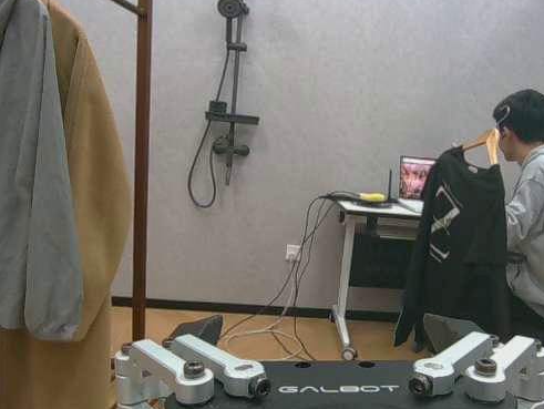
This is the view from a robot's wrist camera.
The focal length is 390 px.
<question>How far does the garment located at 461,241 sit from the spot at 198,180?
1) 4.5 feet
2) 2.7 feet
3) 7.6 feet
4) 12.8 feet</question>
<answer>1) 4.5 feet</answer>
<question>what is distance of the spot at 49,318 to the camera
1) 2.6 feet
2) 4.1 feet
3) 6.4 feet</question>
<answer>1) 2.6 feet</answer>
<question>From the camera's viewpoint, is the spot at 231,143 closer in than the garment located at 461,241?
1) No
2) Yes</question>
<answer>1) No</answer>
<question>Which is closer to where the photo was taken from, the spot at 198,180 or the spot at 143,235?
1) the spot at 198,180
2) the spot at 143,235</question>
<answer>2) the spot at 143,235</answer>
